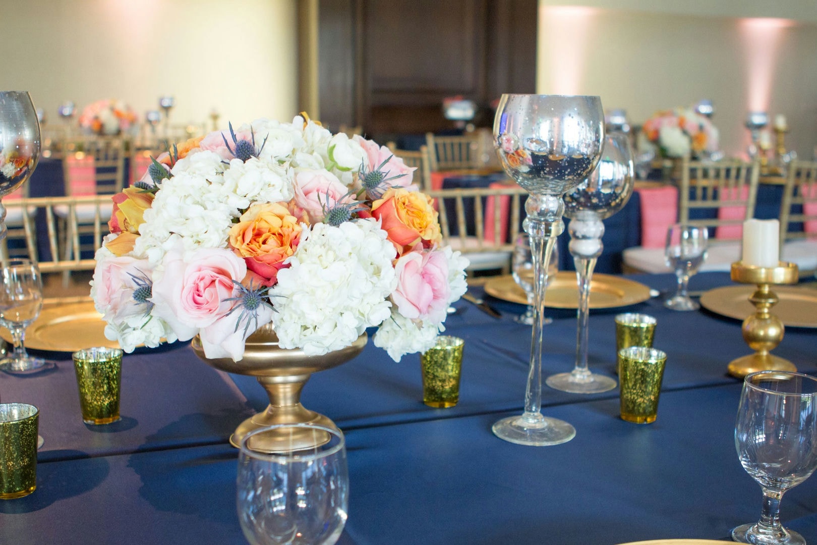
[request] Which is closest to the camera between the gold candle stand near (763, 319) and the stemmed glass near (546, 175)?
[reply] stemmed glass
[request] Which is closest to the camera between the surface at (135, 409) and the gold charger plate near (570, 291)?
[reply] surface at (135, 409)
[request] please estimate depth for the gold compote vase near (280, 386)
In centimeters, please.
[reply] 128.5
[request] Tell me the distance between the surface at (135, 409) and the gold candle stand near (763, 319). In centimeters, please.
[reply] 77.4
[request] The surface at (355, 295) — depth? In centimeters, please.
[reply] 118.0
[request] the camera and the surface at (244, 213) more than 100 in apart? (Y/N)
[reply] N
